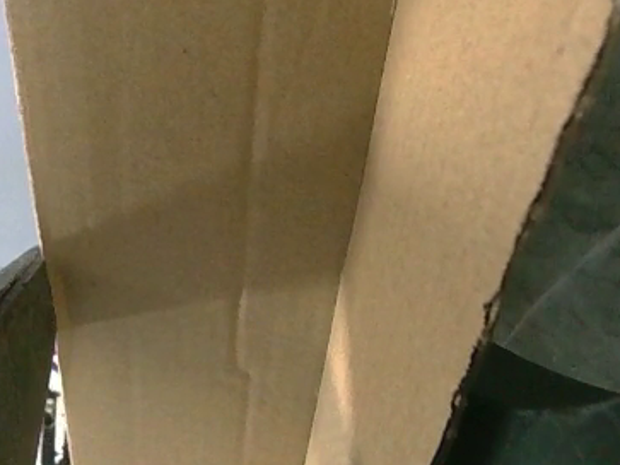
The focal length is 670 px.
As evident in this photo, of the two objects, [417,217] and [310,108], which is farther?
[310,108]

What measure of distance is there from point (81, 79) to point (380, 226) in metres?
0.05

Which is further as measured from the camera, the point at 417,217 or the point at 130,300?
the point at 130,300

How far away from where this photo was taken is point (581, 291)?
0.508ft

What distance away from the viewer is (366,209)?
111 millimetres

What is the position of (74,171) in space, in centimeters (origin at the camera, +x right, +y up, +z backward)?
(-4.0, 1.0, -10.9)

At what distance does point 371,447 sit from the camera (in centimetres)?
12.2

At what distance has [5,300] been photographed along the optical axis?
0.354ft

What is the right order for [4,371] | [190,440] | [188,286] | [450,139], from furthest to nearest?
[190,440], [188,286], [4,371], [450,139]

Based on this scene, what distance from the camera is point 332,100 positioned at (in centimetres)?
10.6

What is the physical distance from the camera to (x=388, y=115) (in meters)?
0.10

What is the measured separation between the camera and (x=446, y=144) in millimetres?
75

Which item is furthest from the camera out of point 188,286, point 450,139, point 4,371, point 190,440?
point 190,440

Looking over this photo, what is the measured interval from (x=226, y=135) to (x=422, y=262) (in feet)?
0.14

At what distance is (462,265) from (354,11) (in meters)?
0.04

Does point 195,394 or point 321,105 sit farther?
point 195,394

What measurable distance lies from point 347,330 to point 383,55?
4.9 cm

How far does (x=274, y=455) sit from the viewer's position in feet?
0.52

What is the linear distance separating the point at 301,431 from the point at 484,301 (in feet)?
0.32

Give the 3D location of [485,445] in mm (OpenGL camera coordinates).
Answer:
(17, -21, -70)

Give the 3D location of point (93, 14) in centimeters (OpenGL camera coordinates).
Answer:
(-3.2, 3.2, -9.4)

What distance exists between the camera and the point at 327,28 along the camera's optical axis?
0.10 m
